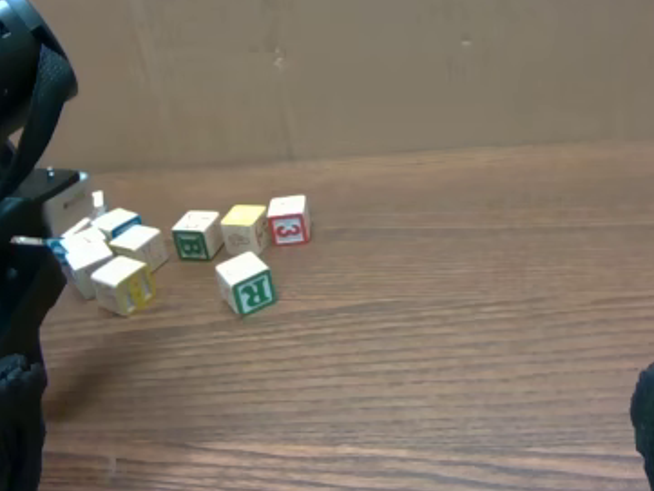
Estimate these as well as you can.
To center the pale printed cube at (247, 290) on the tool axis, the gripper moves 3.0 in to the left and 6.8 in down.
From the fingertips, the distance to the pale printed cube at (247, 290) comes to 12.8 in.
